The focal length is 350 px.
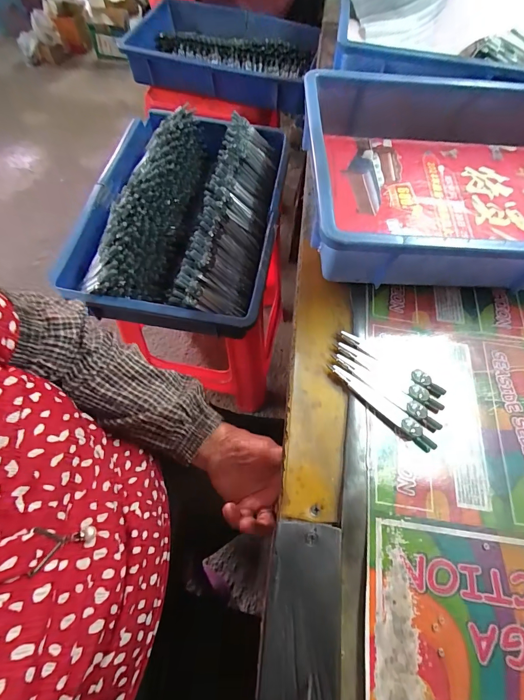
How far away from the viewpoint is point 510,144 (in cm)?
50.1

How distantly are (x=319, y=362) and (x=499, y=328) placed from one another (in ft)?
0.650

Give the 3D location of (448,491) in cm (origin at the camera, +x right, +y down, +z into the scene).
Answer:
(15.4, 11.6, 28.9)

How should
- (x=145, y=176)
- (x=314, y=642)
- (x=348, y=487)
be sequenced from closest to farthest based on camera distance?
(x=314, y=642) < (x=348, y=487) < (x=145, y=176)

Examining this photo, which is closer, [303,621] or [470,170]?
[303,621]

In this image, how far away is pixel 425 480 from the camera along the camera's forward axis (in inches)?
11.48

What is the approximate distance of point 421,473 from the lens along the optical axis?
294 millimetres

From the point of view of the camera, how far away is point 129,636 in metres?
0.299

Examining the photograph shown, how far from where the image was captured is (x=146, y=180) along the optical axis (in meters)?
0.533

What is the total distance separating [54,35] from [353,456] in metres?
2.277

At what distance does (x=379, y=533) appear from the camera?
0.886 feet

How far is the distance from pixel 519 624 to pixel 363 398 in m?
0.190

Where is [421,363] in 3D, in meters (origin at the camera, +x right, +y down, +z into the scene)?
(0.153, 0.013, 0.337)

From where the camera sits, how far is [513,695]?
9.19 inches

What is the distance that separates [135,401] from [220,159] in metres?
0.434

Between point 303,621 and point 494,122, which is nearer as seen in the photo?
point 303,621

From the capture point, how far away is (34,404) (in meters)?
0.259

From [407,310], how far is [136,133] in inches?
22.73

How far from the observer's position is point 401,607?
251 mm

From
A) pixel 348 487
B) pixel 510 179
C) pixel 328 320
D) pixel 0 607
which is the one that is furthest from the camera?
pixel 510 179

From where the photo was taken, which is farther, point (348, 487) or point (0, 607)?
point (348, 487)

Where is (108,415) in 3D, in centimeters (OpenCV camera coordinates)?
(-16.0, 6.8, 37.1)

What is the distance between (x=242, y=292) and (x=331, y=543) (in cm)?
35.9
